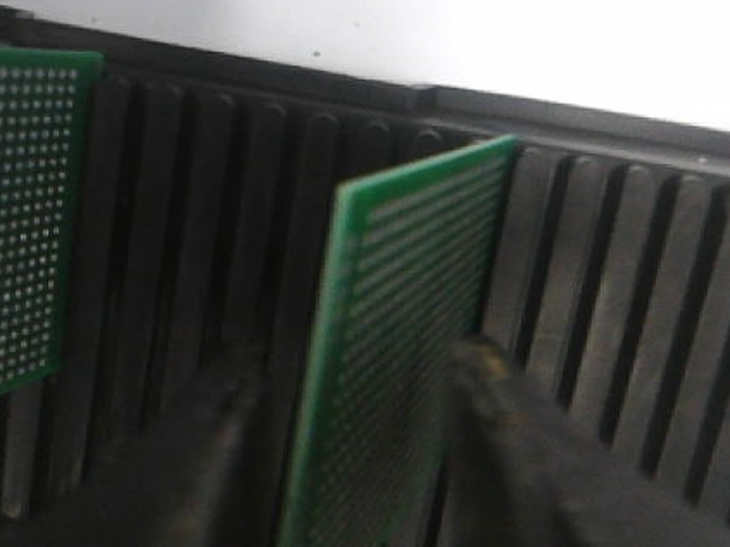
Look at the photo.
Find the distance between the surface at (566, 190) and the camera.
approx. 148 mm
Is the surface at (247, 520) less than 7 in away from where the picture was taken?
yep
